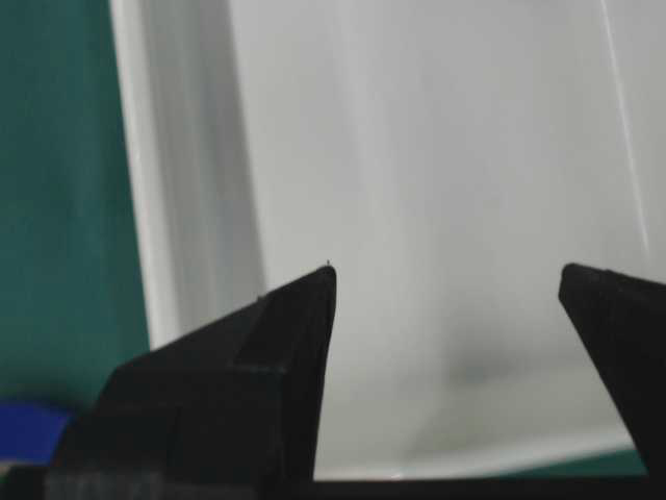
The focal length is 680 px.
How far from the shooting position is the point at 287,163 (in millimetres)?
254

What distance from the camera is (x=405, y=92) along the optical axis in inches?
10.49

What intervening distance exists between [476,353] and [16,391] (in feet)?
0.546

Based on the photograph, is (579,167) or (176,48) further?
(579,167)

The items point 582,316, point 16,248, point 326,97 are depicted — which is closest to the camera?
point 582,316

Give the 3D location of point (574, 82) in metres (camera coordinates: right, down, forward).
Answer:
(0.103, -0.074, 0.283)

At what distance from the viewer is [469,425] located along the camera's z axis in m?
0.235

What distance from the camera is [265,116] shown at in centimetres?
25.4

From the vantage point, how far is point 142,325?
0.239m

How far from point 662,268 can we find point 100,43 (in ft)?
0.783

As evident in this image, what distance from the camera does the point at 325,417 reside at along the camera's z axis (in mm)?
243

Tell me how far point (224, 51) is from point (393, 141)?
73mm

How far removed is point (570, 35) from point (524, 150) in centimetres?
5.6

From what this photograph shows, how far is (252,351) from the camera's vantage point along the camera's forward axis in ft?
0.321

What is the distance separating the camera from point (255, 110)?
253mm

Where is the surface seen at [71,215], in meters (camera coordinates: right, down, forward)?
(-0.091, -0.016, 0.238)

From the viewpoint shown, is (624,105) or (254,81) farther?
(624,105)

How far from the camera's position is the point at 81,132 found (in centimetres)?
24.1

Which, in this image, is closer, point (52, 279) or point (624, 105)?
point (52, 279)

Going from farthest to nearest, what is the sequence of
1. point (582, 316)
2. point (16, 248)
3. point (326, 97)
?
point (326, 97) → point (16, 248) → point (582, 316)

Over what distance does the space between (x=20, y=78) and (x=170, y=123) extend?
58 mm

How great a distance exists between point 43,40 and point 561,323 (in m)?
0.223

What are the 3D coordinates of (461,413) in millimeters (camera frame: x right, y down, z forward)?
(48, 55, 245)
